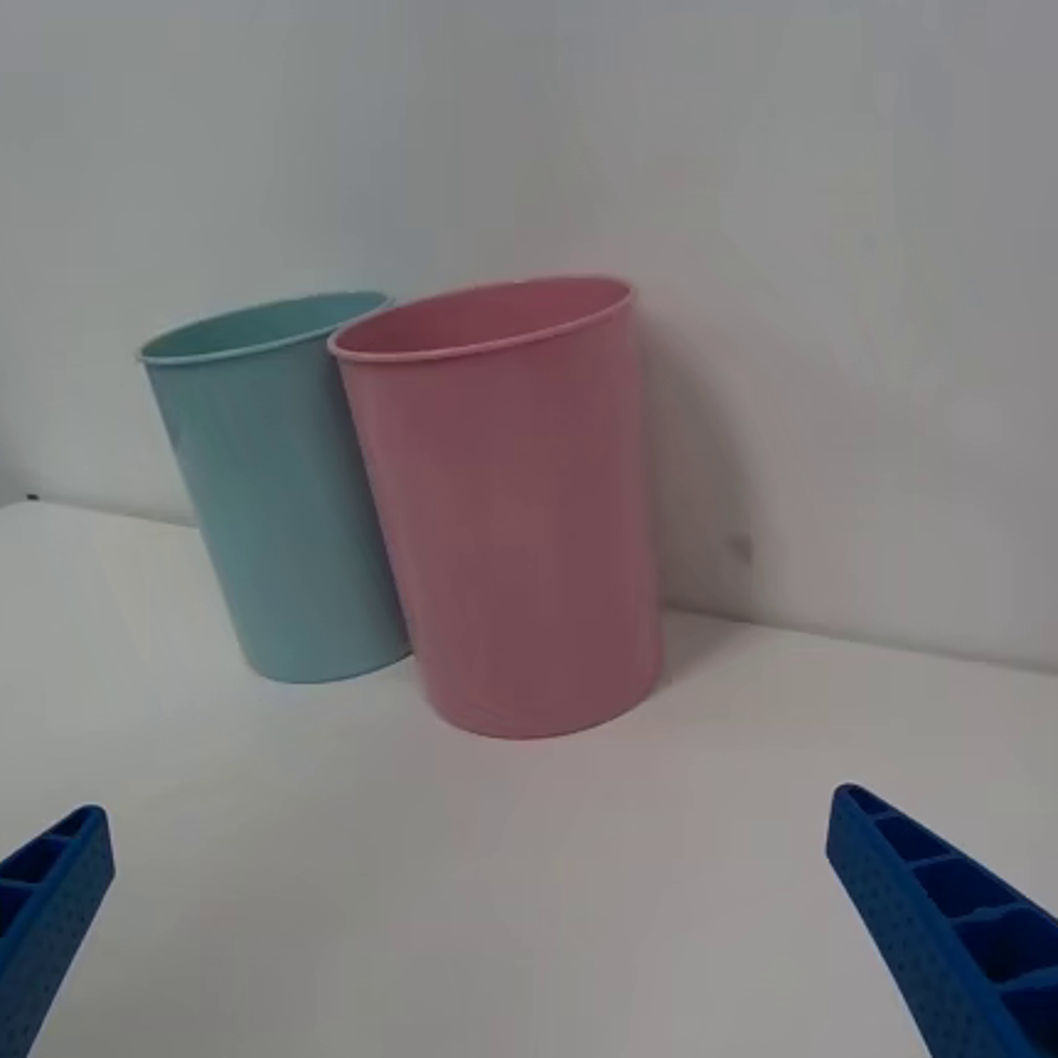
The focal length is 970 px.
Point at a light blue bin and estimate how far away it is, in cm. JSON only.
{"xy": [264, 436], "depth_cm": 56.1}
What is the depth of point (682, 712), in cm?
53.7
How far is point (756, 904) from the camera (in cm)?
40.5
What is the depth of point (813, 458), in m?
0.545
